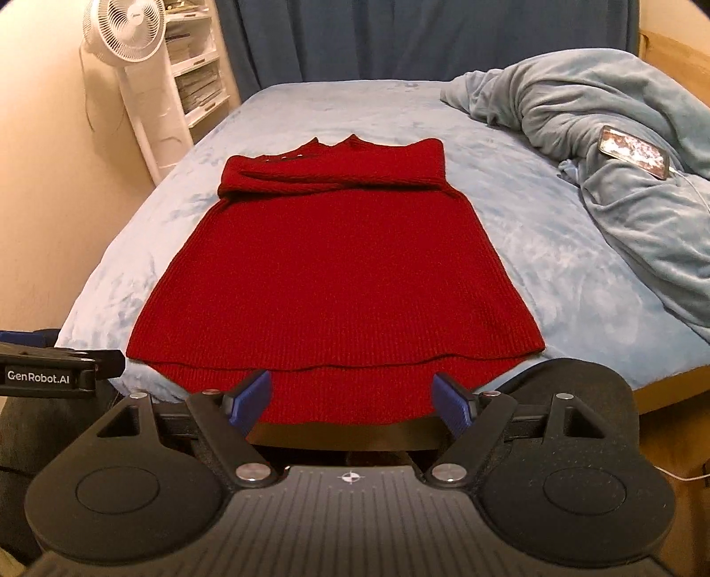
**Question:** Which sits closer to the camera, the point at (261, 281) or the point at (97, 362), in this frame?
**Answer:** point at (97, 362)

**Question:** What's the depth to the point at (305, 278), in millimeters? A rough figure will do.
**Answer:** 441

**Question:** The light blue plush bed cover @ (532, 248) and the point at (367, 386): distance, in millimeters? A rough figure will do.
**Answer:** 349

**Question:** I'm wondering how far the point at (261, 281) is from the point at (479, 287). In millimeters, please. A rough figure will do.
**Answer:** 290

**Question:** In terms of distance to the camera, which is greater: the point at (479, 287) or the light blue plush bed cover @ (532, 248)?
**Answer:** light blue plush bed cover @ (532, 248)

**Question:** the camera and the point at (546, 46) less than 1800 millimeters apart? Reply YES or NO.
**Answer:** YES

